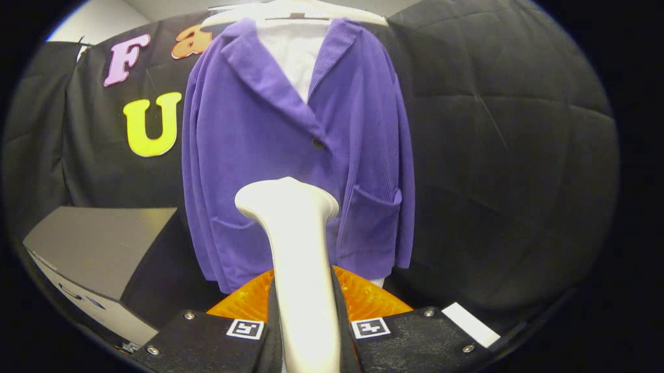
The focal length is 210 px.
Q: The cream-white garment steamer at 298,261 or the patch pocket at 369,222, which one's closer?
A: the cream-white garment steamer
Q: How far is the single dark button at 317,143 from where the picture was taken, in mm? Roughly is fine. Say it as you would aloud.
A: three hundred six millimetres
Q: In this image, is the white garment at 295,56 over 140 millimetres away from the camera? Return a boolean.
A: true
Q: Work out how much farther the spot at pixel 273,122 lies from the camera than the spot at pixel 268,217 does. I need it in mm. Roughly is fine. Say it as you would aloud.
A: one hundred forty millimetres
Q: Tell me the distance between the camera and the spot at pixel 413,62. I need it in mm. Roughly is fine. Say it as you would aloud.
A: seven hundred two millimetres
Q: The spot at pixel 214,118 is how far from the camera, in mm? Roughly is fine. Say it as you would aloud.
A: two hundred sixty-seven millimetres
